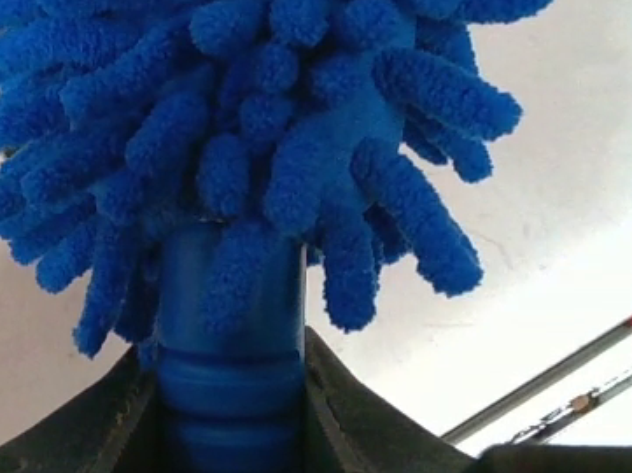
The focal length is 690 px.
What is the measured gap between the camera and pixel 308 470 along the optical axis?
4.23 inches

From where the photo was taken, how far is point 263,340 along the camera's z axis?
0.110 m

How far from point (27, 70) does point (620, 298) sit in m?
0.268

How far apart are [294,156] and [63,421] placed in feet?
0.158

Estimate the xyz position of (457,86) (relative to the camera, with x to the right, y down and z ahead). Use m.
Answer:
(0.020, -0.021, 0.102)

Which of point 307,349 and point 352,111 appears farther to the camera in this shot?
point 307,349

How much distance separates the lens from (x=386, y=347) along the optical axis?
311 mm

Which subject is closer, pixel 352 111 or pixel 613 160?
pixel 352 111

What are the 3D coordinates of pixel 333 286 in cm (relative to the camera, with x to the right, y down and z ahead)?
(0.2, 0.7, 10.4)

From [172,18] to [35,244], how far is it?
4.4cm

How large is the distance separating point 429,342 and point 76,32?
0.239 m

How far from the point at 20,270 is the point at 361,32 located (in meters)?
0.285

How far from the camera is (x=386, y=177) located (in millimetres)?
104

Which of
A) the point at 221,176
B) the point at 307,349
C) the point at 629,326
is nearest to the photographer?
the point at 221,176

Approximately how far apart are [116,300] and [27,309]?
246 mm

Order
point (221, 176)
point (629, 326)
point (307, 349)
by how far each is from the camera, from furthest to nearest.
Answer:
point (629, 326) → point (307, 349) → point (221, 176)

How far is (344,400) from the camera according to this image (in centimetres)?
10.1

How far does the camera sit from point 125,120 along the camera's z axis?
0.102 m

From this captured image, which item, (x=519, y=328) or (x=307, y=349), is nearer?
(x=307, y=349)

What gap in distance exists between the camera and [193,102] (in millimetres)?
100

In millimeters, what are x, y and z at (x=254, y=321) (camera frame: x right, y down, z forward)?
(-10, 13, 108)

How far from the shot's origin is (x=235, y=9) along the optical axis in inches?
3.84

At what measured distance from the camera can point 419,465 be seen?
75mm
